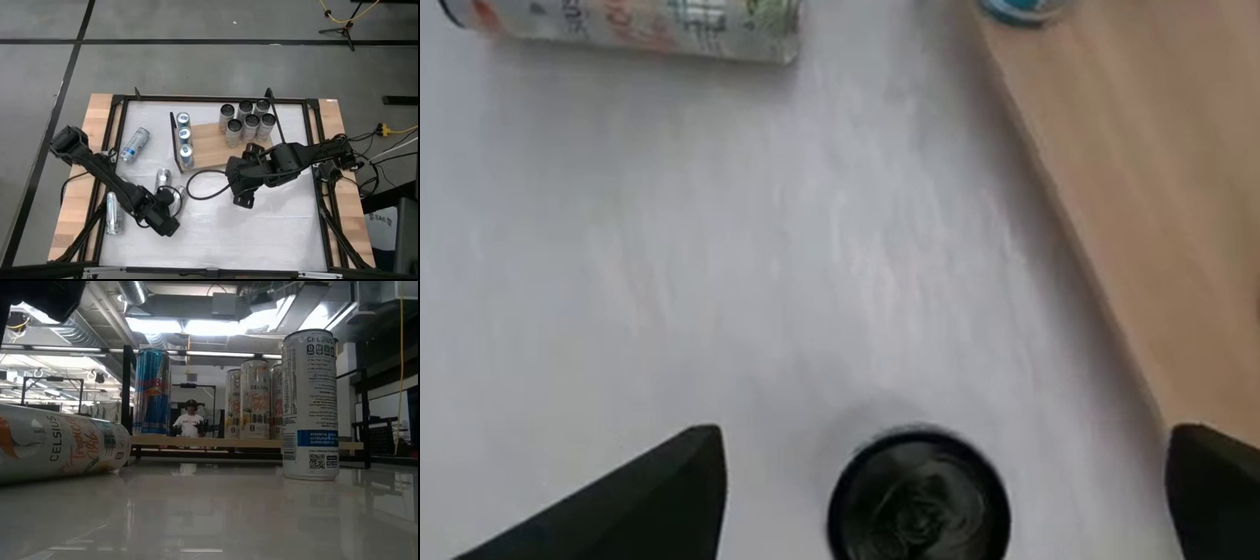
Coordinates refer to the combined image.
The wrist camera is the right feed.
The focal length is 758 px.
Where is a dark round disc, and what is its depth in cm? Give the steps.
Location: (919, 519)
Opposite edges: (828, 522), (1009, 522)
Apparent size = 1009 - 828 = 181 px
Actual size ≈ 5.4 cm
Depth = focal length × actual size / apparent size = 758 × 5.4 / 181 = 22.6 cm
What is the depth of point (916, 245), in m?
0.39
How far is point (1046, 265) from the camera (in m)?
0.39
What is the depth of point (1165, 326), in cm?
34.8
